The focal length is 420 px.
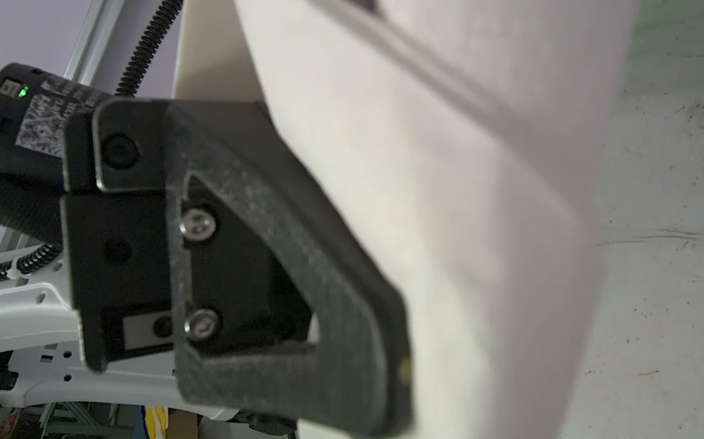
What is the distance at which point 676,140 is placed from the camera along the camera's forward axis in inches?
12.26

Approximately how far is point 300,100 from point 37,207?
0.156 meters

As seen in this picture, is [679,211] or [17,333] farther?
[679,211]

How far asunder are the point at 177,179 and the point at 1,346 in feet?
0.928

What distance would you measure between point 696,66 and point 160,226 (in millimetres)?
396

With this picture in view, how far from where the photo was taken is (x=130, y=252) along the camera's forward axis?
0.352 ft

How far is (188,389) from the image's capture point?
0.097m

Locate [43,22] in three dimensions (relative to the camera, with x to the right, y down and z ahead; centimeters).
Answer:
(-37.2, -22.4, 51.1)

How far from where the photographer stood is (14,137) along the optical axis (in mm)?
152

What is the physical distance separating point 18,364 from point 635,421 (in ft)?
1.517

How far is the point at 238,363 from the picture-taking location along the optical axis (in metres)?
0.078

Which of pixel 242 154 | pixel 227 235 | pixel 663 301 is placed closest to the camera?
pixel 242 154

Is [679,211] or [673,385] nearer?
[673,385]

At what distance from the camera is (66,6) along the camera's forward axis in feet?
1.675

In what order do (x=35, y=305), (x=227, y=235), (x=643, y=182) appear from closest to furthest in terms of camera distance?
(x=227, y=235), (x=35, y=305), (x=643, y=182)

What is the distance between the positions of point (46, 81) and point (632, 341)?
0.369 meters

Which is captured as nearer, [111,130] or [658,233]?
[111,130]

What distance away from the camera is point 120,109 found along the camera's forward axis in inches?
3.74

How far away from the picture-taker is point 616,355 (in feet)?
0.989

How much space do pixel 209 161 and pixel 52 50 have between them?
59.5 centimetres

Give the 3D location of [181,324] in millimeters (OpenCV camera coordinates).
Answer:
(-38, 22, 95)

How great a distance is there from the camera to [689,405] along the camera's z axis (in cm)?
26.1

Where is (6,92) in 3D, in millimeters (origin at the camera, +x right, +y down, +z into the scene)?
(-125, -44, 154)
